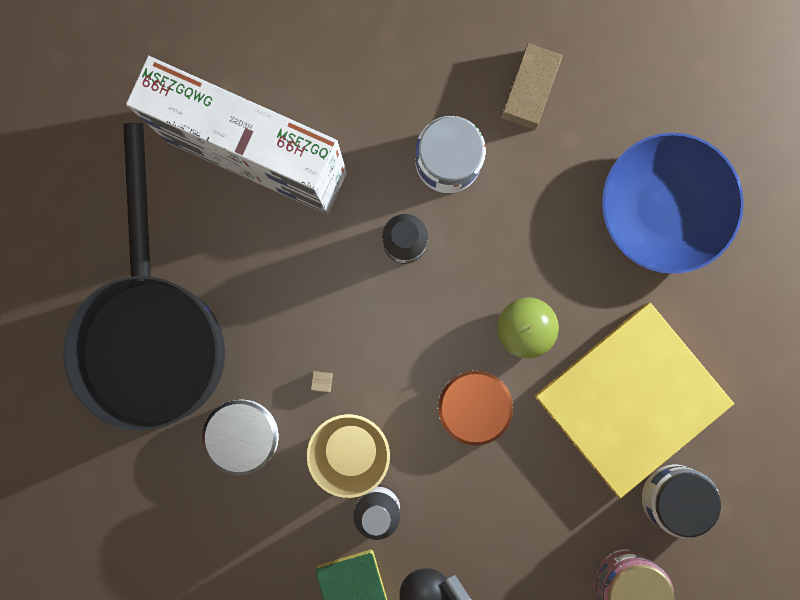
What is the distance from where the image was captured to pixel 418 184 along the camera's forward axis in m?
1.843

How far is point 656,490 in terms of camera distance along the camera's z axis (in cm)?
175.2

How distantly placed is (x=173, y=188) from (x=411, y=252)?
0.989 ft

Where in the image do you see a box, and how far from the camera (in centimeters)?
(531, 86), 180.1 centimeters

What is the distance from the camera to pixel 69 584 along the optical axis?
182.7 centimetres

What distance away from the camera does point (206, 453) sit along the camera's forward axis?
70.86 inches

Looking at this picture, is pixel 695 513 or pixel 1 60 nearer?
pixel 695 513

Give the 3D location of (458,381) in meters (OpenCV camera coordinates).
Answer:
(0.066, 0.092, 1.800)

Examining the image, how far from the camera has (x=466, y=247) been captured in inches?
72.46

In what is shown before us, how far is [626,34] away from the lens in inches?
72.79

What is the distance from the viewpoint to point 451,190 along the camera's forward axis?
5.930ft

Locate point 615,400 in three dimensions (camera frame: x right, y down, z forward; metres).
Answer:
(0.244, 0.114, 1.801)

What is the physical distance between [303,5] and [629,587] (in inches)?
29.80

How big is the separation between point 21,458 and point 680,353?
0.765 metres

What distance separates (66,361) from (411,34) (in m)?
0.544

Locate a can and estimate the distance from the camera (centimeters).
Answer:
(475, 407), 179.9 centimeters

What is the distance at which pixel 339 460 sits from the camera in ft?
5.998
